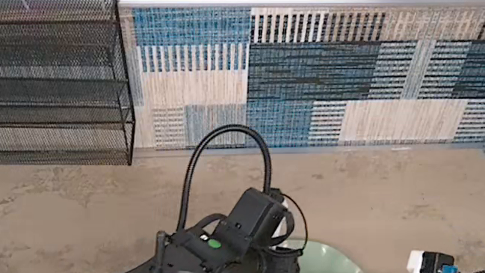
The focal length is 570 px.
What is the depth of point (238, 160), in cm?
124.1
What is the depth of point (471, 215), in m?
1.13
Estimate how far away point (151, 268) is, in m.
0.60
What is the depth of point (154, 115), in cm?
119.1
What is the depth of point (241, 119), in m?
1.22
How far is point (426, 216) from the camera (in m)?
1.13
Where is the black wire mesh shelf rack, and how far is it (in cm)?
(16, 79), 112.3 cm
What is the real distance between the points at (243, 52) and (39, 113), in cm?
44.3
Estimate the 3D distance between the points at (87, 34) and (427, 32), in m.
0.63
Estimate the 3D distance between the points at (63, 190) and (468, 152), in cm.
88.2
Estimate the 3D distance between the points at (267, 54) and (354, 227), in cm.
37.5
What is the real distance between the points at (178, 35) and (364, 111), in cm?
43.3
